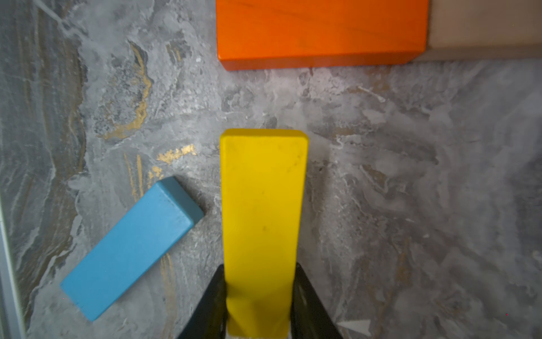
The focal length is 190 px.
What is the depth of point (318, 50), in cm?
8.3
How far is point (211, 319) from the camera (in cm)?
6.3
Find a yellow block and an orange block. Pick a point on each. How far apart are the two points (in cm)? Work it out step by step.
Yellow block: at (262, 190), depth ~ 6.8 cm
Orange block: at (319, 29), depth ~ 8.2 cm
Offset across the image ~ 6.8 cm
Depth offset = 8.2 - 6.8 = 1.4 cm
Straight-line distance = sqrt(offset across the image**2 + depth offset**2) = sqrt(6.8**2 + 1.4**2) = 6.9 cm
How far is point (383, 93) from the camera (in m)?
0.096
